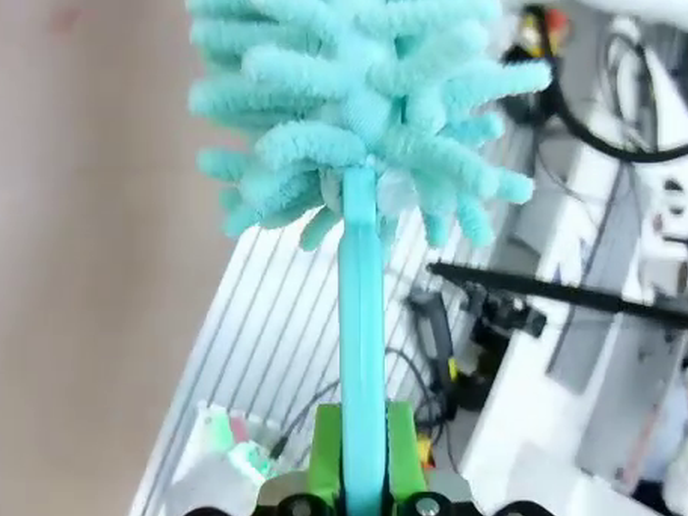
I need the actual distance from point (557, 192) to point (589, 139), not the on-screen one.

0.316m

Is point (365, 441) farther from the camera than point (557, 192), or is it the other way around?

Point (557, 192)

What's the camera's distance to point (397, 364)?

0.832m

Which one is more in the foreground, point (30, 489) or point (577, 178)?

Point (30, 489)

